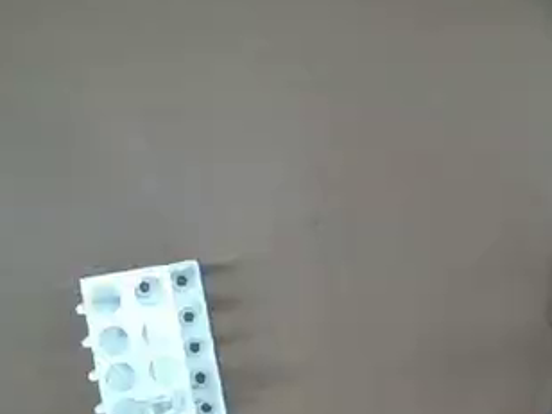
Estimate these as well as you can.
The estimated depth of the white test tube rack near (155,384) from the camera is 0.542 m.
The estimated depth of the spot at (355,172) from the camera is 0.616 m.
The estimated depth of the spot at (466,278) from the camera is 0.600 m.
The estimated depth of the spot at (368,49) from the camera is 0.617 m.
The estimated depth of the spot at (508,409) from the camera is 0.592 m.
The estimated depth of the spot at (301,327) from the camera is 0.618 m.
